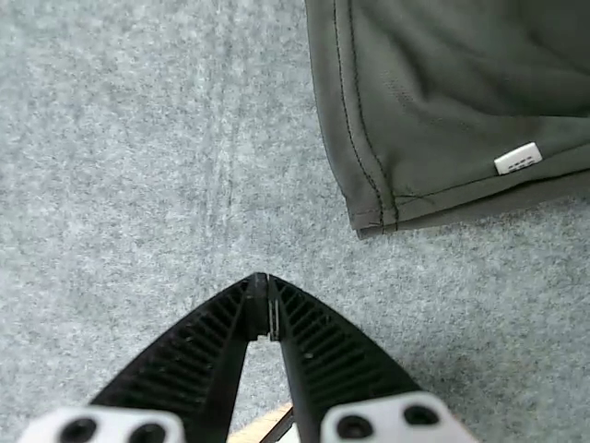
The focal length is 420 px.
**Question:** How far is point 132,164 from me, looking through this camera? Tell me briefly.
**Answer:** 20.0 centimeters from the camera.

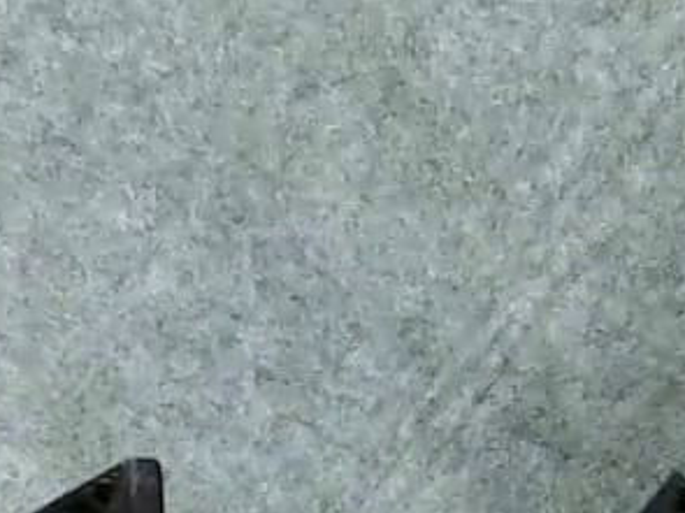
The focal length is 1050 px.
**Question:** How far is point 87,467 from me, looking through this camera? Tell me briefly.
**Answer:** 24.3 centimeters from the camera.

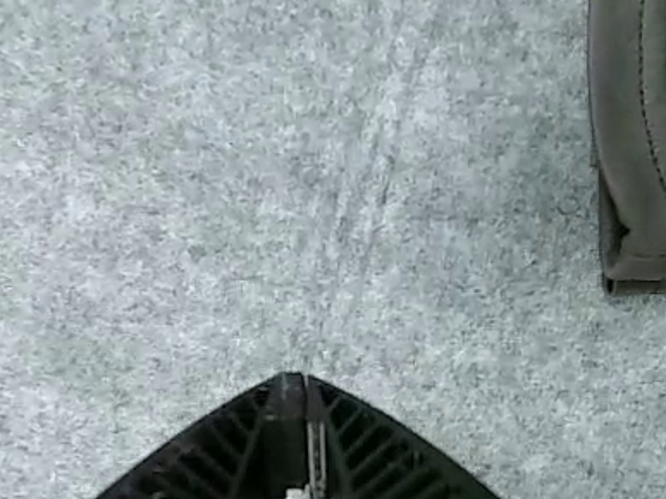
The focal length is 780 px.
**Question:** How far is point 647,59 from me, looking through this camera? Tell me briefly.
**Answer:** 18.5 centimeters from the camera.

